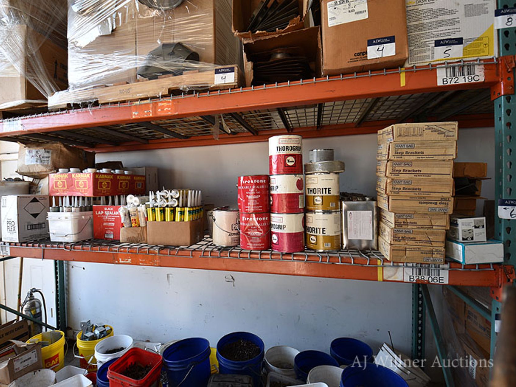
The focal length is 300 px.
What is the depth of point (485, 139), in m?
1.657
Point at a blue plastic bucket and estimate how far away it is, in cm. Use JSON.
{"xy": [370, 377], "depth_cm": 144.5}
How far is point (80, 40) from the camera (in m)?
1.430
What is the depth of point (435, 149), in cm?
107.7
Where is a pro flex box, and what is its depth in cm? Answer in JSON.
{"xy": [24, 217], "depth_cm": 156.5}
